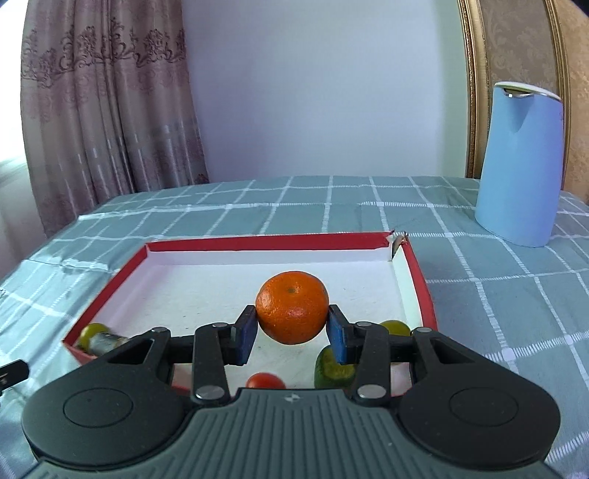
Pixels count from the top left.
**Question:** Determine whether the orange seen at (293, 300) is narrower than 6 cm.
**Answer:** yes

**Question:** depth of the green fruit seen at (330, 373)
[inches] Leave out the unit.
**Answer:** 6.2

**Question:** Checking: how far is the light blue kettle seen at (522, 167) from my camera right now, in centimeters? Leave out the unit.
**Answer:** 26.0

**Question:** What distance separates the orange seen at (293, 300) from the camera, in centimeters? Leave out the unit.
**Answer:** 11.6

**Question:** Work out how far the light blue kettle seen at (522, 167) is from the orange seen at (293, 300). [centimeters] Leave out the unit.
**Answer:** 36.4

